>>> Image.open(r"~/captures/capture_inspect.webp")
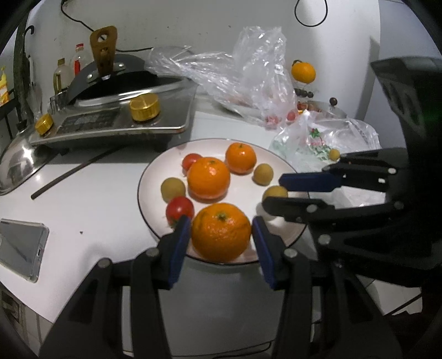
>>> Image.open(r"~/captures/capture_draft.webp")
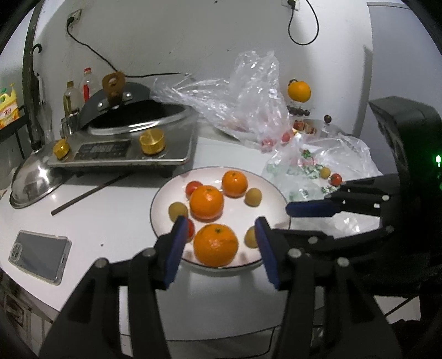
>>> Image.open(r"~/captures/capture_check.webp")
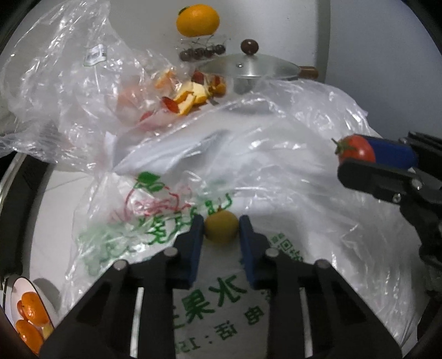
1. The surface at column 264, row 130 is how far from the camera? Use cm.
11.4 centimetres
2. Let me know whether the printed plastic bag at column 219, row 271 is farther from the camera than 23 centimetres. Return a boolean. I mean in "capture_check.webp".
False
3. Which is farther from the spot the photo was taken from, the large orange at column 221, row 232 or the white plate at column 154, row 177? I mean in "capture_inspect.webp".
The white plate
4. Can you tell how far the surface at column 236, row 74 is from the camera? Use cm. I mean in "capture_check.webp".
19.2 centimetres
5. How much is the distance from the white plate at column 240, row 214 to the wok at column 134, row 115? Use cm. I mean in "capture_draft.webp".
30.5 centimetres
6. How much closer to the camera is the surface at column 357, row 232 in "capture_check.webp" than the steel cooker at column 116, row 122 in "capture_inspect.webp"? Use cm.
8.1 centimetres
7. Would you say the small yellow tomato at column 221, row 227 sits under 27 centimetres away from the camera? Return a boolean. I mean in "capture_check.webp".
True
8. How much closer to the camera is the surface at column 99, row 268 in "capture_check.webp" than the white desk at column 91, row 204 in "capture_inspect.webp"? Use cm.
5.8 centimetres
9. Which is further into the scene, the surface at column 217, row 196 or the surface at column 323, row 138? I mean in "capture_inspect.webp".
The surface at column 323, row 138
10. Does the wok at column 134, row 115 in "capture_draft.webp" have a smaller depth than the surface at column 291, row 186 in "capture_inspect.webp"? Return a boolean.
False
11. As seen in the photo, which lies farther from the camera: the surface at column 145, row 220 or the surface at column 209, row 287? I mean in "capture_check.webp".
The surface at column 145, row 220
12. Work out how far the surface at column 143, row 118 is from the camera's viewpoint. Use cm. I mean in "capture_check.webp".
19.2 centimetres
